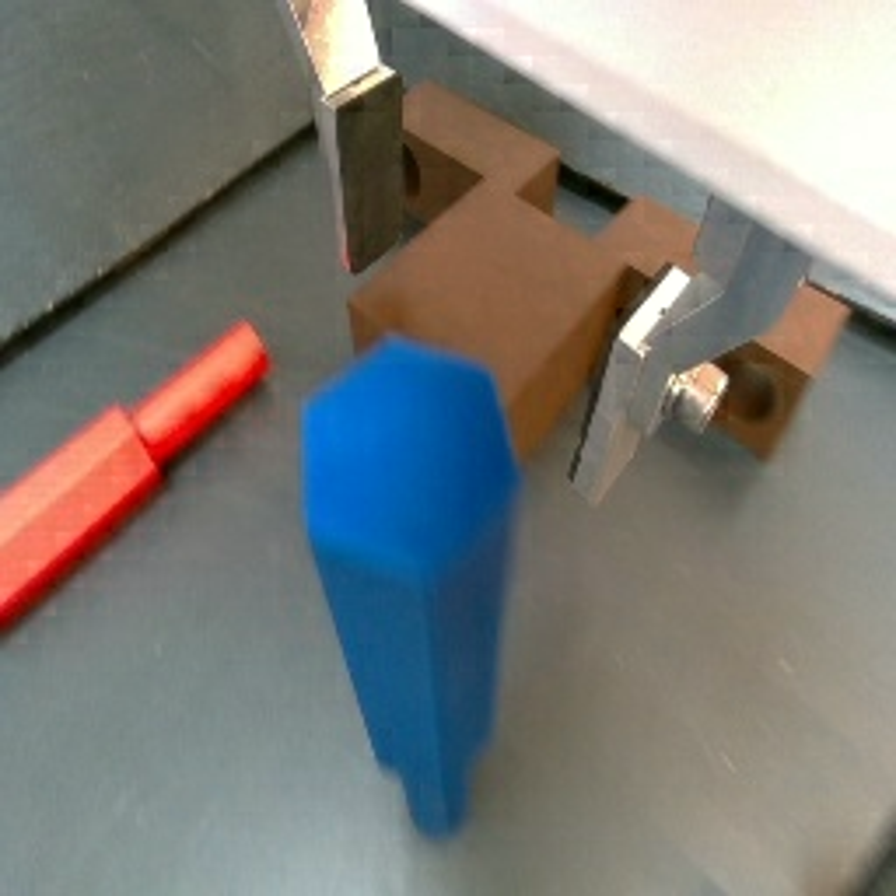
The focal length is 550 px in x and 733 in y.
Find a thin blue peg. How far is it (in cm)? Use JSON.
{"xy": [418, 565], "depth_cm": 4.8}
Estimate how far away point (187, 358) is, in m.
0.208
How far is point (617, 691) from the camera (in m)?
0.143
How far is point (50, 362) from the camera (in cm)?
20.9
